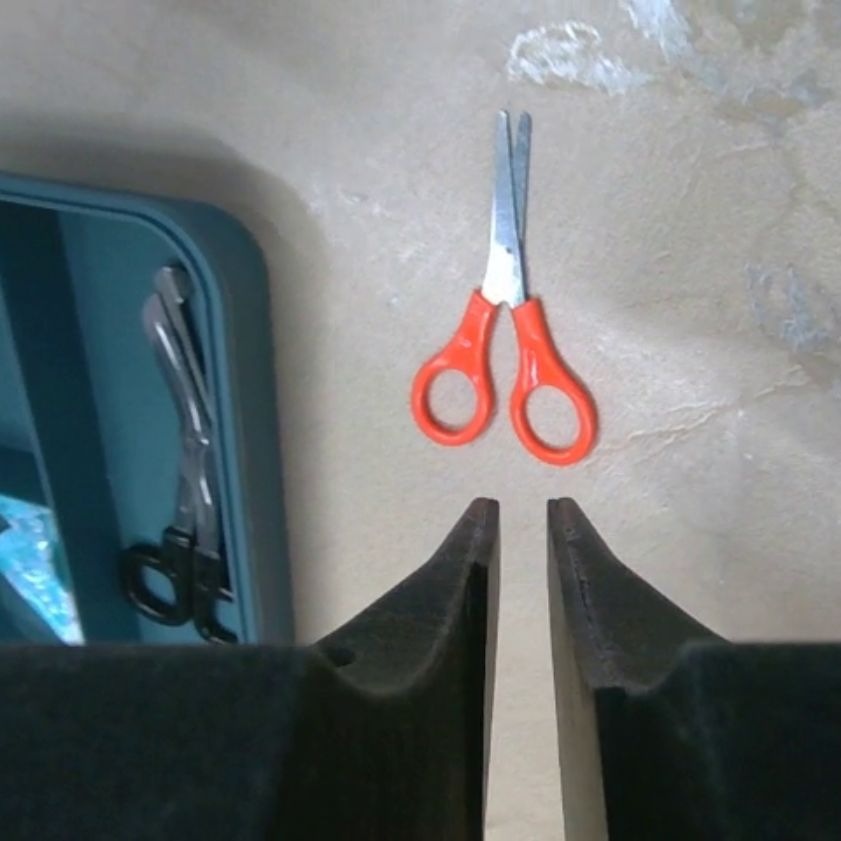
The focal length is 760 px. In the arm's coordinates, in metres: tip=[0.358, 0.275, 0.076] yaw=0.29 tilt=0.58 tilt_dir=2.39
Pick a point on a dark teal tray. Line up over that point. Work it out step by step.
Dark teal tray: pixel (44, 281)
Going straight down, the gripper lands at: (597, 403)
Error right in the picture ≈ -0.170 m
Error up in the picture ≈ 0.026 m
Picture right, in the arm's axes = (cos(yaw), sin(yaw)) = (cos(0.29), sin(0.29)) = (0.958, 0.286)
Picture up, in the arm's axes = (-sin(yaw), cos(yaw)) = (-0.286, 0.958)
Move = error right × picture right + error up × picture up = -0.170 × (0.958, 0.286) + 0.026 × (-0.286, 0.958) = (-0.170, -0.024) m
Target = tip + move = (0.358, 0.275) + (-0.170, -0.024) = (0.188, 0.251) m
Length of the move = √((-0.170)² + (-0.024)²) = 0.172 m
Lined up to begin with (within 0.02 m)? 0.172 ≥ 0.02, so no
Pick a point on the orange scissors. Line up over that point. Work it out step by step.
Orange scissors: pixel (463, 358)
Going straight down, the gripper lands at: (597, 403)
Error right in the picture ≈ -0.038 m
Error up in the picture ≈ 0.009 m
Picture right, in the arm's axes = (cos(yaw), sin(yaw)) = (cos(0.29), sin(0.29)) = (0.958, 0.286)
Picture up, in the arm's axes = (-sin(yaw), cos(yaw)) = (-0.286, 0.958)
Move = error right × picture right + error up × picture up = -0.038 × (0.958, 0.286) + 0.009 × (-0.286, 0.958) = (-0.039, -0.002) m
Target = tip + move = (0.358, 0.275) + (-0.039, -0.002) = (0.319, 0.273) m
Length of the move = √((-0.039)² + (-0.002)²) = 0.039 m
Lined up to begin with (within 0.02 m)? 0.039 ≥ 0.02, so no
